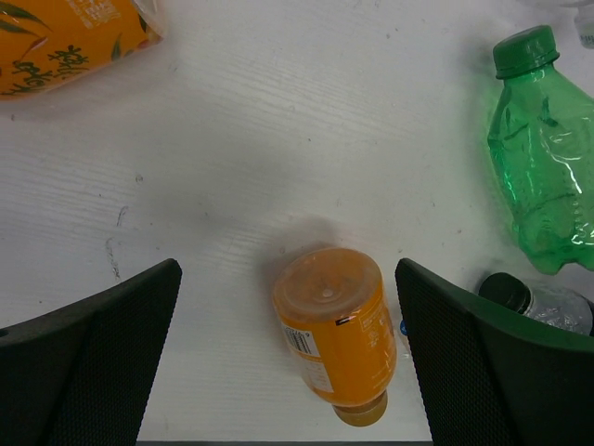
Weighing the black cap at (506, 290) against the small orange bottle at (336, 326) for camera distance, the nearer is the small orange bottle.
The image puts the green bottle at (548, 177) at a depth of 0.221 m.
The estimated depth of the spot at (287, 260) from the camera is 0.231 m.
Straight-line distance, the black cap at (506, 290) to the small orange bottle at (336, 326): 0.153 m.
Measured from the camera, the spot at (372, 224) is 0.242 m away.
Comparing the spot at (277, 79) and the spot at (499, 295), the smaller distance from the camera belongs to the spot at (277, 79).
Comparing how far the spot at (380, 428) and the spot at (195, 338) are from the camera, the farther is the spot at (380, 428).
